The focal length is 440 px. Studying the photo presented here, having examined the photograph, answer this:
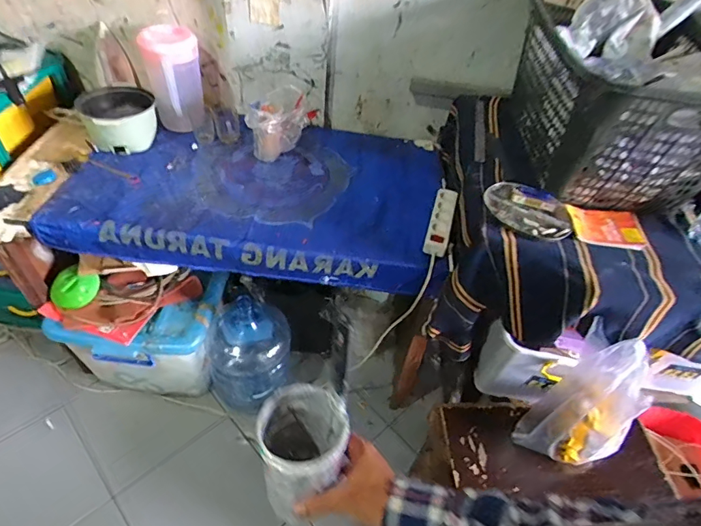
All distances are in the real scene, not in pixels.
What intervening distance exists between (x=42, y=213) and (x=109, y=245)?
18.1 cm

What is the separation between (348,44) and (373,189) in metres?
0.486

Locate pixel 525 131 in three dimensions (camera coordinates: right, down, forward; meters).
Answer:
(0.483, -0.362, 1.223)

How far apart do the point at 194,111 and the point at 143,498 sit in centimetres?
131.3

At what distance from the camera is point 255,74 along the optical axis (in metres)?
1.413

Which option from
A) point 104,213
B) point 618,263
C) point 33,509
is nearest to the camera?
point 618,263

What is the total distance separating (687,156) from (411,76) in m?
0.804

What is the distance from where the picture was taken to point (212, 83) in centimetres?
151.4

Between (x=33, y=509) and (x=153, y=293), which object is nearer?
(x=153, y=293)

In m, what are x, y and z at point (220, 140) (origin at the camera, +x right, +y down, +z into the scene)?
(-0.419, -0.394, 1.430)

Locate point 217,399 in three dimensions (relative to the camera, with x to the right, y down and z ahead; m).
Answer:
(-0.497, 0.512, 1.662)

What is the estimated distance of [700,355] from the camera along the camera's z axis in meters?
1.097

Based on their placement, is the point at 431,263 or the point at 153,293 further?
the point at 153,293

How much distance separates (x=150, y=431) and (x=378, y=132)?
1.408 metres

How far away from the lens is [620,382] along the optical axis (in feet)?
3.091

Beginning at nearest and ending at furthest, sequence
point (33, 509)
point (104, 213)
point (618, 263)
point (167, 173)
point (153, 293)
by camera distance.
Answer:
point (618, 263) < point (104, 213) < point (167, 173) < point (153, 293) < point (33, 509)

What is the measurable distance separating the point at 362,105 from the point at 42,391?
1705 millimetres

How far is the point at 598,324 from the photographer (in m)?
1.013

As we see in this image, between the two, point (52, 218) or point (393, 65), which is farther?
point (393, 65)

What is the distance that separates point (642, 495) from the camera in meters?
1.081

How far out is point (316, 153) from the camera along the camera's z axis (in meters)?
1.414

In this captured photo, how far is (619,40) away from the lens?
4.339ft

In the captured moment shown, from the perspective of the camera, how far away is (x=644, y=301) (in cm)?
99.0
